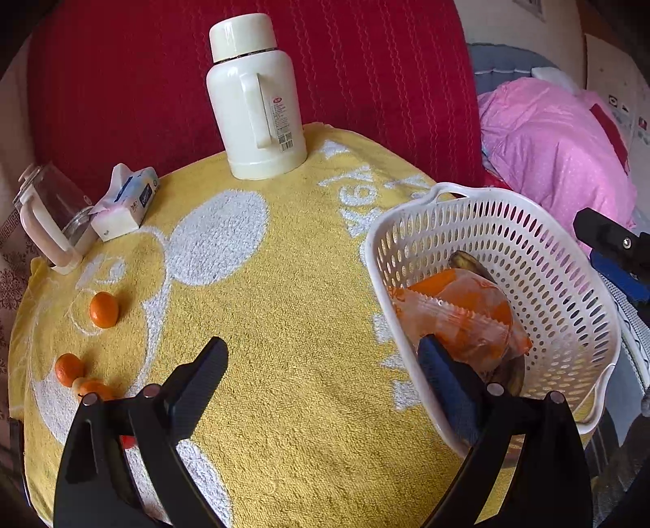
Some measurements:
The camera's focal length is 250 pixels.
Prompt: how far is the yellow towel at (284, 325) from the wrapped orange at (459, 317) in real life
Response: Roughly 129 millimeters.

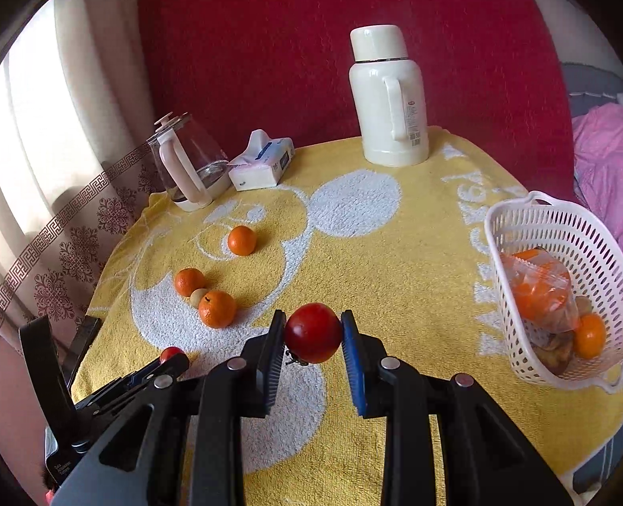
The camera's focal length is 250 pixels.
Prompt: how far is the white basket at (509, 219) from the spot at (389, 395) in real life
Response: Roughly 196 millimeters.

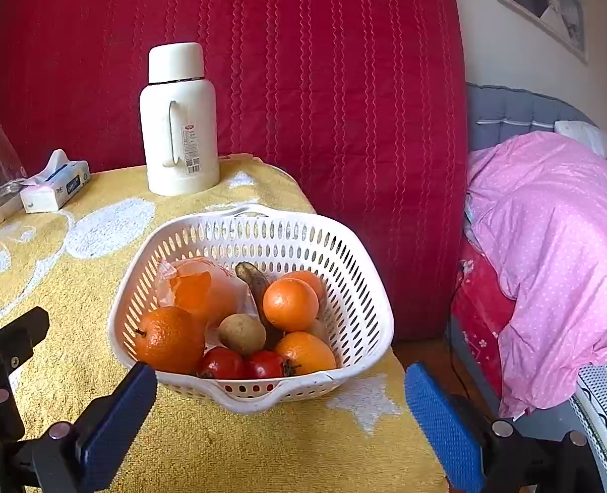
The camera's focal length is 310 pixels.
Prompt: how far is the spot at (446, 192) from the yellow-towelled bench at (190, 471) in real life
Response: Roughly 1087 millimeters.

